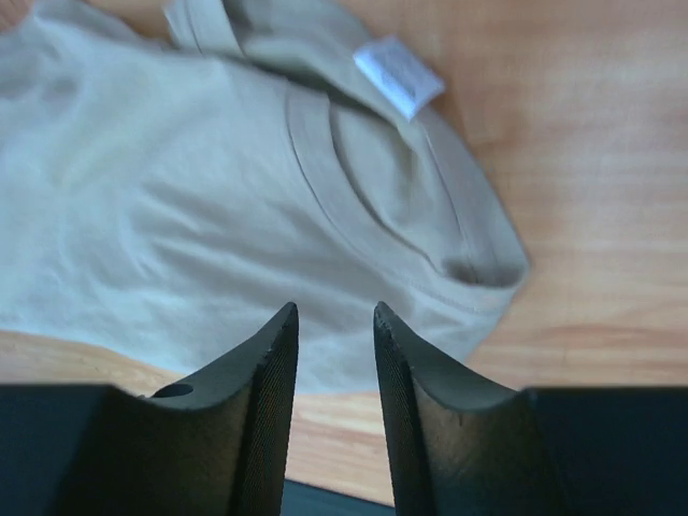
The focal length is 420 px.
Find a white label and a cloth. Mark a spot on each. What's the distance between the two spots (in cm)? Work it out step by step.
White label: at (410, 85), depth: about 16.0 cm
Cloth: at (213, 177), depth: about 18.1 cm
Offset across the image: about 8.8 cm
Depth offset = 18.1 - 16.0 = 2.1 cm
Straight-line distance = sqrt(offset across the image^2 + depth offset^2) = sqrt(8.8^2 + 2.1^2) = 9.0 cm
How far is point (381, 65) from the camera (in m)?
0.159
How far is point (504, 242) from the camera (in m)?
0.191
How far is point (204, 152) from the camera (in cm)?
17.7
